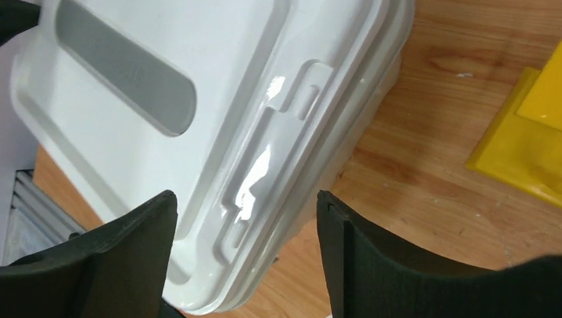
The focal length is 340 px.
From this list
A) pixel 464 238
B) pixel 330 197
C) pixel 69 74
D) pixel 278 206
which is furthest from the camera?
pixel 464 238

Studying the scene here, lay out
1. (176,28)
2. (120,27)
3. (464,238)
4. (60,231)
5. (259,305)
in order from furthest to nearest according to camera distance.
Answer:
(60,231) > (259,305) > (464,238) > (120,27) > (176,28)

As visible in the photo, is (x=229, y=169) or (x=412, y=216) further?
(x=412, y=216)

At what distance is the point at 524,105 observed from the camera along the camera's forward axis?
6.71 inches

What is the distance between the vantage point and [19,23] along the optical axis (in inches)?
9.63

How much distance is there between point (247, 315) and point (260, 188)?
0.263m

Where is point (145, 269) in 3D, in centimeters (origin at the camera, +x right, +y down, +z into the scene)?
(-4.3, 3.5, 10.6)

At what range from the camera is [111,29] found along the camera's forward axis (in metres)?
0.211

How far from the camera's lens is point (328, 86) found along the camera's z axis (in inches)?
5.57

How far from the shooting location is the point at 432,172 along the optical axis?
0.901 feet

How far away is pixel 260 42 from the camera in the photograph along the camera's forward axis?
154 mm

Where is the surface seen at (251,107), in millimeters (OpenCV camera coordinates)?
(-14, -24, 159)

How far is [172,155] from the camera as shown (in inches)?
7.30

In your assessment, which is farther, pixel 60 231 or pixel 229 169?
pixel 60 231

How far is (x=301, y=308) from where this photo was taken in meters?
0.335

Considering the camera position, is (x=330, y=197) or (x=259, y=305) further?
(x=259, y=305)

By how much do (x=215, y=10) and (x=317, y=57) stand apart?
6.3cm

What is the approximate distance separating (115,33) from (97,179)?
0.097 meters

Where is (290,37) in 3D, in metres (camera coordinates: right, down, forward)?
(0.004, -0.053, 0.148)

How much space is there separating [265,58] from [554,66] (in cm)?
13.5

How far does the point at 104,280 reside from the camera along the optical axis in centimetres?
7.8

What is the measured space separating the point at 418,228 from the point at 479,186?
5.6 centimetres

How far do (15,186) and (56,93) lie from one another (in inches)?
19.72
